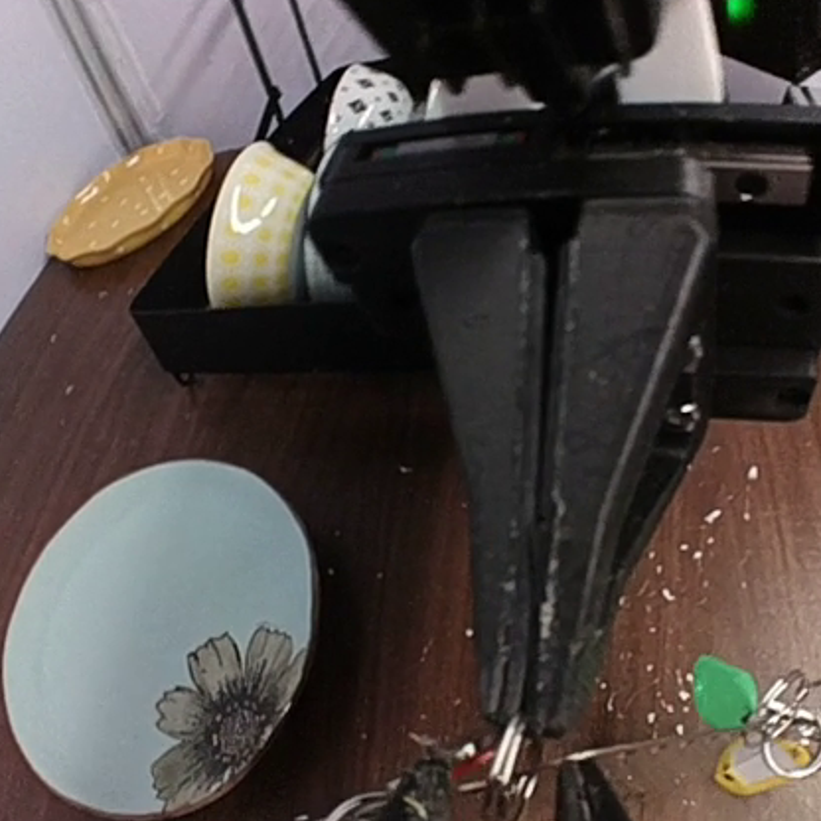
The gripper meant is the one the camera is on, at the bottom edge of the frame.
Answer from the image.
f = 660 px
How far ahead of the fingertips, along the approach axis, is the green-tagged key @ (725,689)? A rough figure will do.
126 mm.
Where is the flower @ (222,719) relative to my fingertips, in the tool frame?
Left by 129 mm, then down by 140 mm, then forward by 128 mm.
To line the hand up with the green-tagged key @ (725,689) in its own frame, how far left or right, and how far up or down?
Right by 92 mm, then down by 111 mm.
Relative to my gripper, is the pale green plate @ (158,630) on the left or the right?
Left.
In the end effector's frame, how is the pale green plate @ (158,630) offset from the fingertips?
Left by 178 mm, then down by 126 mm, then forward by 170 mm.
